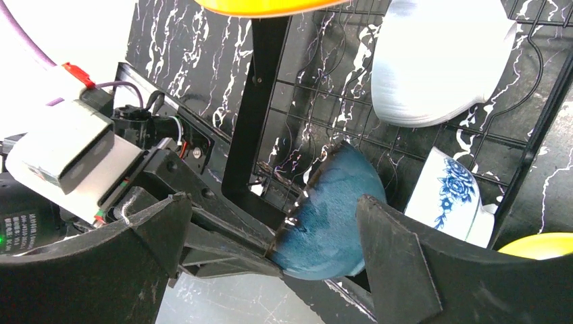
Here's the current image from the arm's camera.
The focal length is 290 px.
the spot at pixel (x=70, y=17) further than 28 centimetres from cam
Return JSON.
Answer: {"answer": true}
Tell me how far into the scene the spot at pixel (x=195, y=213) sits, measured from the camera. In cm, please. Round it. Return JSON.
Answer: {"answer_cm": 21}
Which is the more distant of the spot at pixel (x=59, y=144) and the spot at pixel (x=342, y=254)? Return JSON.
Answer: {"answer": "spot at pixel (x=342, y=254)"}
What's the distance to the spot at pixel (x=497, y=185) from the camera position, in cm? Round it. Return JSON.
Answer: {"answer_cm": 26}
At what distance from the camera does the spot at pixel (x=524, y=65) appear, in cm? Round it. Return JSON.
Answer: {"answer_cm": 25}
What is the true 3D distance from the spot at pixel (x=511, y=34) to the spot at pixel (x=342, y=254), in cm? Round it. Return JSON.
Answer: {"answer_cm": 18}
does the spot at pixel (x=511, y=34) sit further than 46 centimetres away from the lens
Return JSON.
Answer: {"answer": false}
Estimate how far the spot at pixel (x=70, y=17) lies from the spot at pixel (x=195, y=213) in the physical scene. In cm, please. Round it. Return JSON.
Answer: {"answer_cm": 62}
